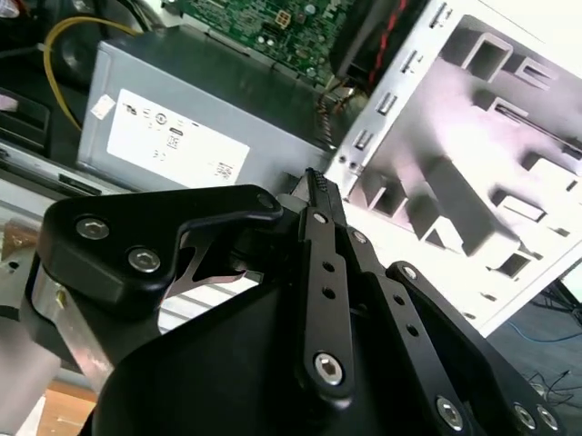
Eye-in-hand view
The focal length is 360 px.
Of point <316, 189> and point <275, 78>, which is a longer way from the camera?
point <275, 78>
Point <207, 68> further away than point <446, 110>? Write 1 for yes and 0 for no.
0
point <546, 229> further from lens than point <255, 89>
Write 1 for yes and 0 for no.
1
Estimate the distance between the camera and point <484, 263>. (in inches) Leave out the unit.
10
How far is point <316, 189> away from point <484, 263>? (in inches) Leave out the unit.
7
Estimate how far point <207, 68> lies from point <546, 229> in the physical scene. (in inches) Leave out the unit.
16
